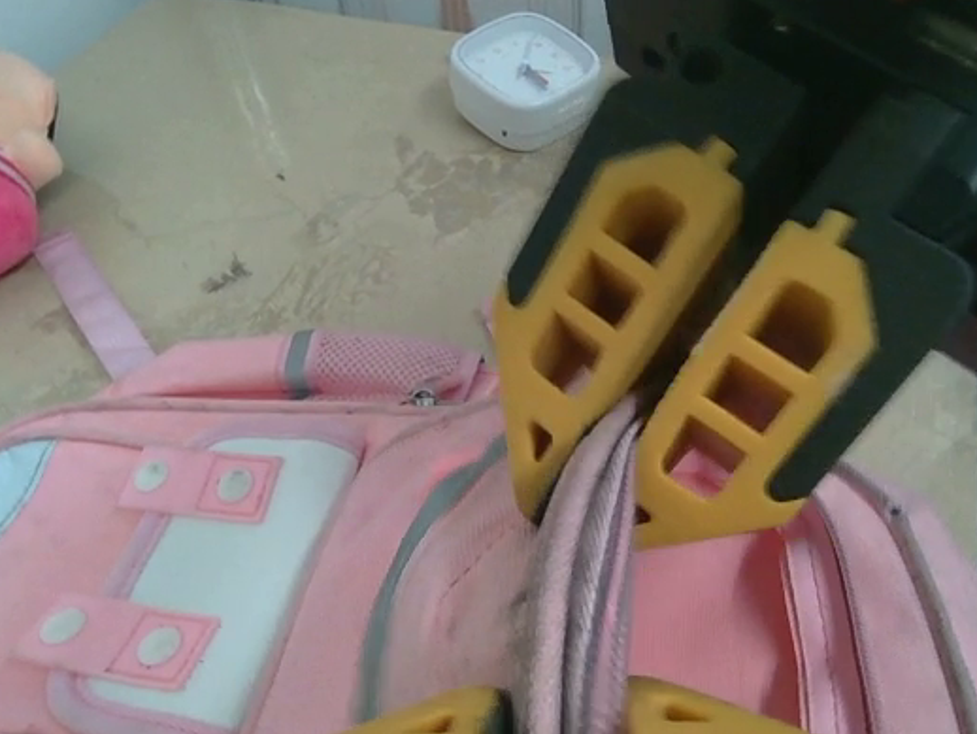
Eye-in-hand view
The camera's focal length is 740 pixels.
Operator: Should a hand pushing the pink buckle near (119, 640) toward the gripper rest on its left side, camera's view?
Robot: yes
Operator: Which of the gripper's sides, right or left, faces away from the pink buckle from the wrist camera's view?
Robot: right
